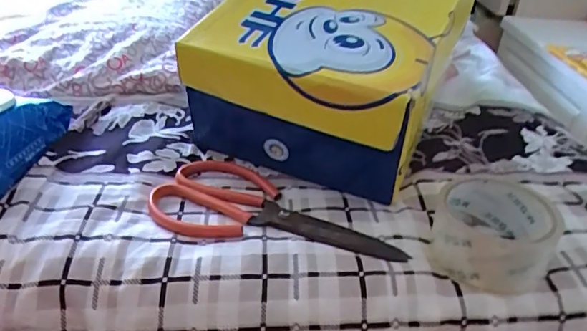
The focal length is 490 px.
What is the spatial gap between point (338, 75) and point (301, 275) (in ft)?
0.539

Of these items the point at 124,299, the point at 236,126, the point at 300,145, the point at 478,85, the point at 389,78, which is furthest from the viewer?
the point at 478,85

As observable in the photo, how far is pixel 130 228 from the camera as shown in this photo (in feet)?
1.313

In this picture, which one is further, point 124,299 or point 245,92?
point 245,92

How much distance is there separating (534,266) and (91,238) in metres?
0.337

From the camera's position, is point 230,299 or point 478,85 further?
point 478,85

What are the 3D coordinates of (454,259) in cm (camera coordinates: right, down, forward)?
(12.3, 7.2, 37.2)

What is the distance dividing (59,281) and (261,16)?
30.0cm

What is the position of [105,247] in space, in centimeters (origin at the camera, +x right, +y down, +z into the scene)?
(-14.7, 6.4, 38.2)

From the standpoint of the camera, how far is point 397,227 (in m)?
0.416

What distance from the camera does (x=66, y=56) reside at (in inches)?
25.70

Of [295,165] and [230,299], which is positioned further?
[295,165]

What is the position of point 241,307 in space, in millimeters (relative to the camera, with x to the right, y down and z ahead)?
(-38, 104, 356)

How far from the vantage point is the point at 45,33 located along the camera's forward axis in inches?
28.16

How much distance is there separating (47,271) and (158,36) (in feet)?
1.324

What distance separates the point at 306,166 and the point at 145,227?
0.521 ft

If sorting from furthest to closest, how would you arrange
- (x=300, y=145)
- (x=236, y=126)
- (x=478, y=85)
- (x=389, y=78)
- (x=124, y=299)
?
(x=478, y=85) > (x=236, y=126) > (x=300, y=145) > (x=389, y=78) > (x=124, y=299)

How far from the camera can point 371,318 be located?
358 millimetres

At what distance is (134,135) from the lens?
0.528 metres

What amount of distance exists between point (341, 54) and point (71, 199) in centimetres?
27.1

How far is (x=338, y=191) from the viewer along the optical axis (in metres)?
0.466

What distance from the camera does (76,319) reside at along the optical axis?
35.5 cm

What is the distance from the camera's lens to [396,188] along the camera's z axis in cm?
44.7
